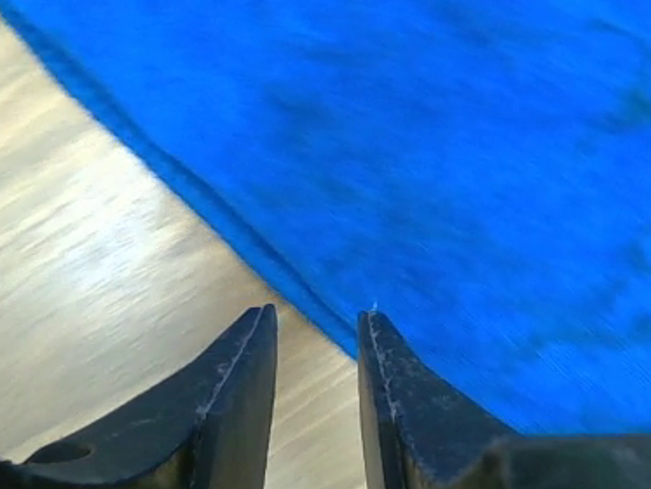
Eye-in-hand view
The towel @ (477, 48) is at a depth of 174 millimetres.
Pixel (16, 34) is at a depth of 166 millimetres.
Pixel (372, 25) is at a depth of 171 millimetres.
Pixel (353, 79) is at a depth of 173 millimetres.
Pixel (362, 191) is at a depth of 178 millimetres.
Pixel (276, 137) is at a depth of 174 millimetres.
